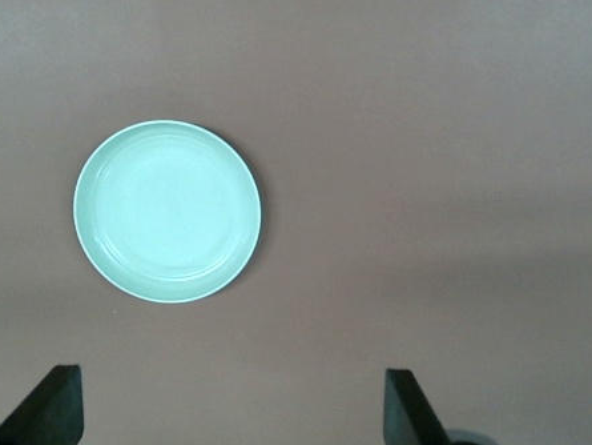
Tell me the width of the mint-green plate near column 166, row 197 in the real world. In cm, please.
about 19.8 cm
